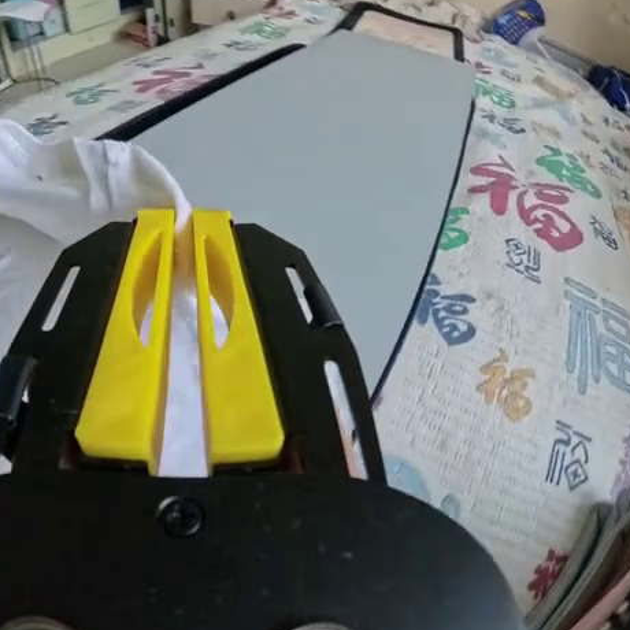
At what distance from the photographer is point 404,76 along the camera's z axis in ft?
2.944

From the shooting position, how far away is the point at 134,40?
2.117 metres

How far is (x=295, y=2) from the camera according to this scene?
1.344 meters

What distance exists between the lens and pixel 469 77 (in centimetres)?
100.2

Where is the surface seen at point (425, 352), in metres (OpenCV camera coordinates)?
(0.118, 0.042, 0.422)

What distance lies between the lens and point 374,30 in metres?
1.199

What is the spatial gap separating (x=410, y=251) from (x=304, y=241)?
13.7cm

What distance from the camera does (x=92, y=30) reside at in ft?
6.280

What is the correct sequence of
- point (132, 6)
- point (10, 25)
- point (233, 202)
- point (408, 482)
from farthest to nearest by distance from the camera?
1. point (132, 6)
2. point (10, 25)
3. point (233, 202)
4. point (408, 482)

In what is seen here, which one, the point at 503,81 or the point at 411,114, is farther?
the point at 503,81

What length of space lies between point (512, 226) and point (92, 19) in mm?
2929

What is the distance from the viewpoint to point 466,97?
87.5 cm

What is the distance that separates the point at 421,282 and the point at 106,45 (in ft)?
9.663

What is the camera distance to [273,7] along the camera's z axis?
1.260m

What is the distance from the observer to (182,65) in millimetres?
771

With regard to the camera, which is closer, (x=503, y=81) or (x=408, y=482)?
(x=408, y=482)

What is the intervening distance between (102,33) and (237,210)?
9.157 ft

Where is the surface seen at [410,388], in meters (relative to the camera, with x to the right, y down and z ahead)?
(0.097, 0.074, 0.397)

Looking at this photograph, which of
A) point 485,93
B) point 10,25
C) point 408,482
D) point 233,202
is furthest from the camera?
point 10,25

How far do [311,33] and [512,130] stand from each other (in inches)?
28.32

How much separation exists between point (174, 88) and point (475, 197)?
0.629 meters

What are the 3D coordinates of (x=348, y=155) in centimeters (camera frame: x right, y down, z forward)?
(6.5, -25.3, 60.4)

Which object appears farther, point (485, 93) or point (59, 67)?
point (59, 67)
